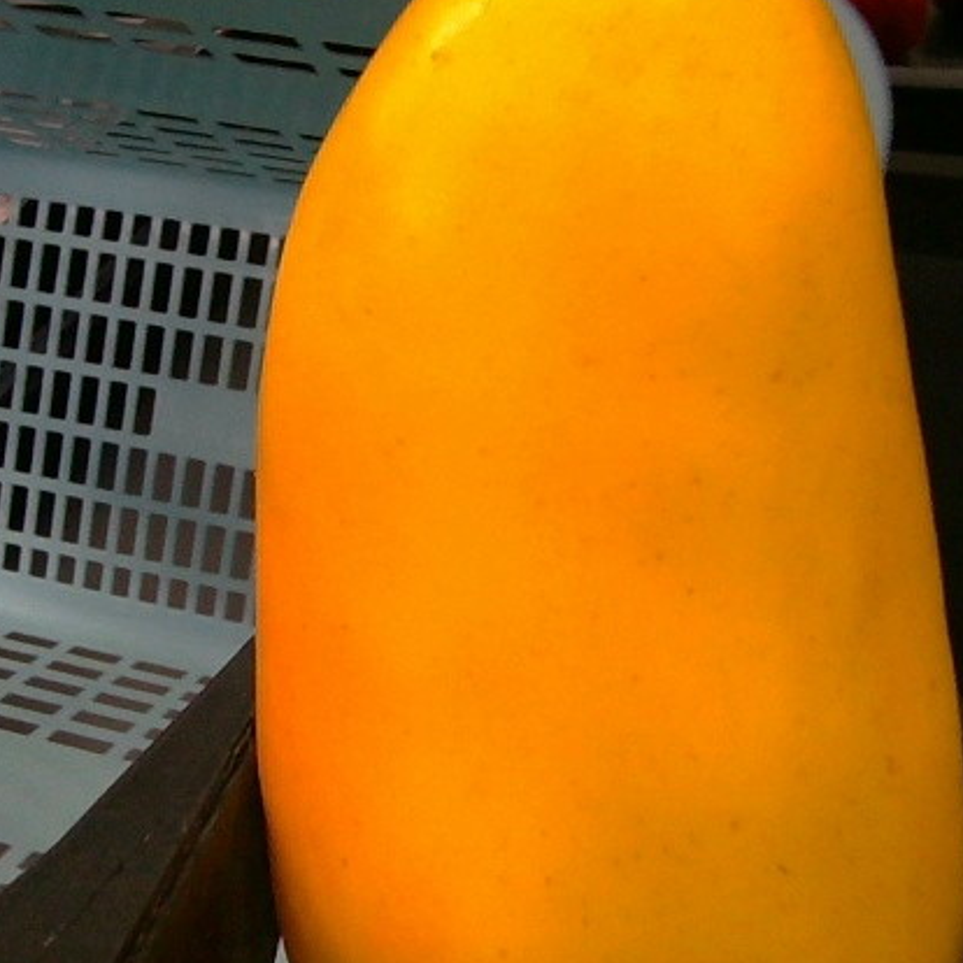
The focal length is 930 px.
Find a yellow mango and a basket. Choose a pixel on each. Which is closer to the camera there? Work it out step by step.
Yellow mango: pixel (605, 680), depth ≈ 6.2 cm
Basket: pixel (33, 96), depth ≈ 31.4 cm
Depths: 6.2 < 31.4
Closer: yellow mango
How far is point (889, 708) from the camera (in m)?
0.06
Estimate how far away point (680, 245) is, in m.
0.06
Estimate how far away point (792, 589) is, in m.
0.06
